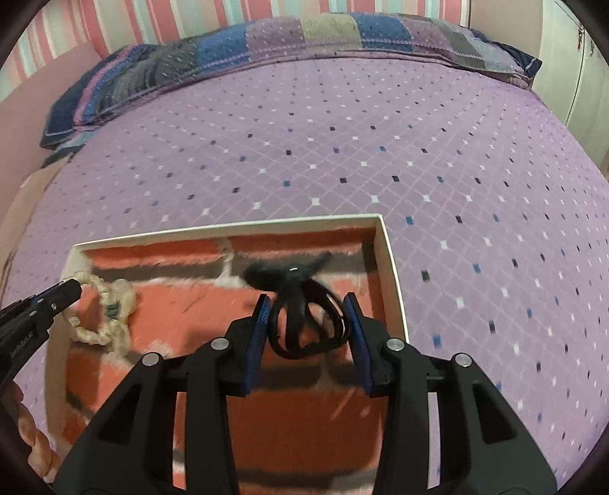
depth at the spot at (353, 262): 17.4 centimeters.
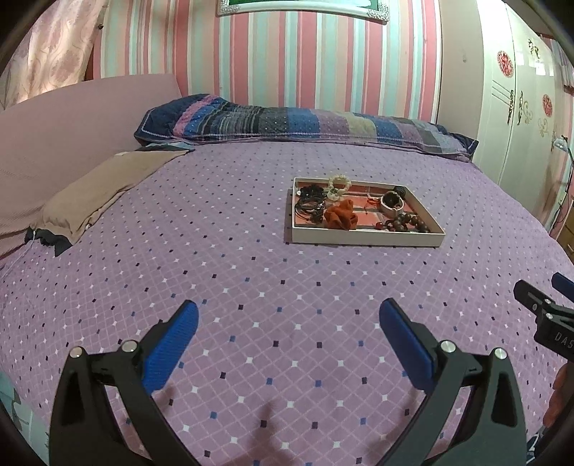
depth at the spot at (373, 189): 59.0 centimeters.
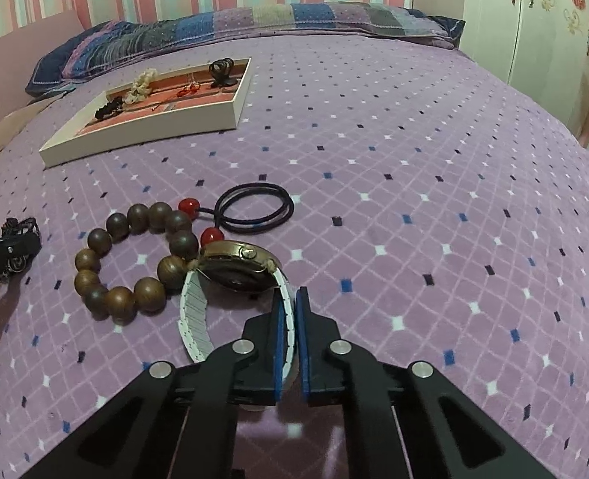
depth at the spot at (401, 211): 18.6 centimeters.
